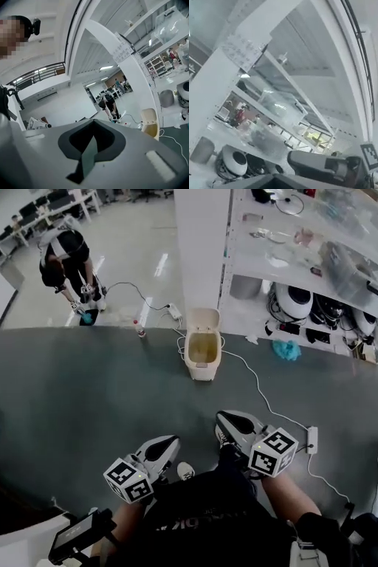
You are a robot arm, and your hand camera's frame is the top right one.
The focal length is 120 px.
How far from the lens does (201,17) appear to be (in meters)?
2.98

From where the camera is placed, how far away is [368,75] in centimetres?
325.9

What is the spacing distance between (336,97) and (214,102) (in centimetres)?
310.1

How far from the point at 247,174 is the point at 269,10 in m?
1.70

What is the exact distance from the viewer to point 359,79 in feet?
7.42

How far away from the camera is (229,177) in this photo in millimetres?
947

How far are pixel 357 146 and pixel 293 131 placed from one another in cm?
127.7

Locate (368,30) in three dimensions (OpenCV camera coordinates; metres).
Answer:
(2.918, -2.275, 3.593)

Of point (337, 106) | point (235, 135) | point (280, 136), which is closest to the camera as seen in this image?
point (235, 135)

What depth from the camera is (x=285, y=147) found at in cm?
128.2

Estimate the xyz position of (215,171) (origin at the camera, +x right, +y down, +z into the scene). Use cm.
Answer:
(-69.2, 76.9, 94.5)

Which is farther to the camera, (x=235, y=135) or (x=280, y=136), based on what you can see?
(x=280, y=136)

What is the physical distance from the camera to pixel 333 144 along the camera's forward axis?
14.345 ft

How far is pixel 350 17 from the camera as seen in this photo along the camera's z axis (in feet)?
7.27

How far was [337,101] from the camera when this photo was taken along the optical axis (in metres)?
3.36

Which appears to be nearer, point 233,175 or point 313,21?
point 233,175

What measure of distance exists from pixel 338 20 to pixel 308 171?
6.462ft

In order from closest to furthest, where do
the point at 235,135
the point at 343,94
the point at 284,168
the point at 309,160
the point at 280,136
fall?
the point at 309,160
the point at 235,135
the point at 280,136
the point at 284,168
the point at 343,94

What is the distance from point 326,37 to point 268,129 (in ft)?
4.86

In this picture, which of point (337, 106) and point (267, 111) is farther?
point (337, 106)

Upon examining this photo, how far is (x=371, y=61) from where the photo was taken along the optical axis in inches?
155.91

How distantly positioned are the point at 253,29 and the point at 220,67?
0.40 metres

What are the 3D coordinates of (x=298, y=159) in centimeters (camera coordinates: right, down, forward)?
(2.8, 10.7, 18.1)
